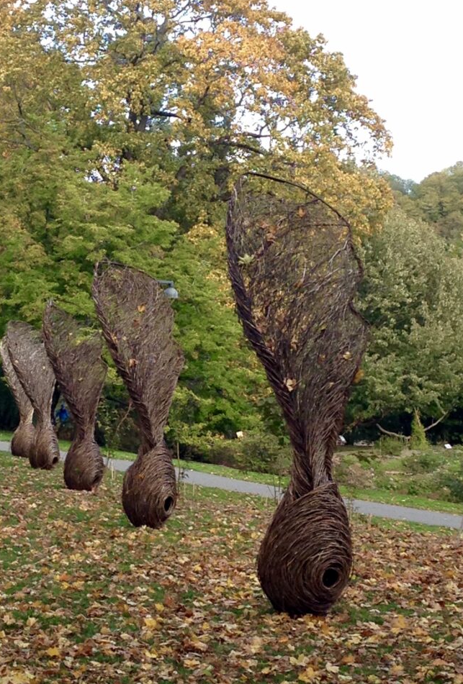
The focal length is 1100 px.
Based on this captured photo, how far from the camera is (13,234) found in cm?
3259

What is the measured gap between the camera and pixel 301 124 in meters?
33.2

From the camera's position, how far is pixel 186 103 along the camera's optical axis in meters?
31.5

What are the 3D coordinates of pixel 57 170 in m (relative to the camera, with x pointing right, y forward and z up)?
(-5.15, 32.24, 5.07)

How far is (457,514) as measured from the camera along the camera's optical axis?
19.4 meters

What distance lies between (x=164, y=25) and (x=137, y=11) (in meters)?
0.96

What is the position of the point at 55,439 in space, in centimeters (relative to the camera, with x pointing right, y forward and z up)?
(-362, 2259, -202)

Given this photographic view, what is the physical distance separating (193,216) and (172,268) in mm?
4250

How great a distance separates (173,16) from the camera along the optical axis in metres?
32.9

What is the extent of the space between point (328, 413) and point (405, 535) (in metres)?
6.70

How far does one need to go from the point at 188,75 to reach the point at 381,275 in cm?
1346

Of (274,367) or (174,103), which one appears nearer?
(274,367)

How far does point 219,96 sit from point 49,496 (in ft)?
55.7

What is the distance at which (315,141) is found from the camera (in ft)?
109

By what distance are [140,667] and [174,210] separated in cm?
2855

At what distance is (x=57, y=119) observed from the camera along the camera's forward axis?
33.7m

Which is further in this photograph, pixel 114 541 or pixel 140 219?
pixel 140 219

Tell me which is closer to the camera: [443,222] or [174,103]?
[174,103]

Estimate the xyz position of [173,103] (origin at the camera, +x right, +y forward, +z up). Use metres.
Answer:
(-1.67, 31.68, 6.94)

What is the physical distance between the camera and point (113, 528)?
46.8 feet

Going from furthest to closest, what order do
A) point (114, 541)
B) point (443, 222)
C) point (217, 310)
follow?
point (443, 222) > point (217, 310) > point (114, 541)

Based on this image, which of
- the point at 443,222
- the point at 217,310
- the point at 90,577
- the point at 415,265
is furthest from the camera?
the point at 443,222

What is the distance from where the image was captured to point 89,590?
1027 cm
